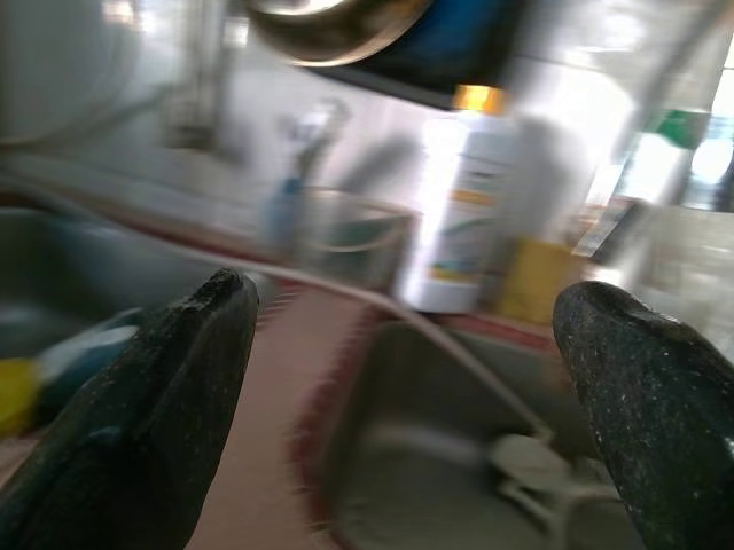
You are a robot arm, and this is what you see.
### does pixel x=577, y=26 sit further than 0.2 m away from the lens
Yes

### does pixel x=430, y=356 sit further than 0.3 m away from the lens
Yes

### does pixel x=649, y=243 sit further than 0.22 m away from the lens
Yes

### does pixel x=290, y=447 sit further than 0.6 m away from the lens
No

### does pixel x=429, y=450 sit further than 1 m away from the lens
No

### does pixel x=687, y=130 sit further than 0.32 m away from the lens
Yes

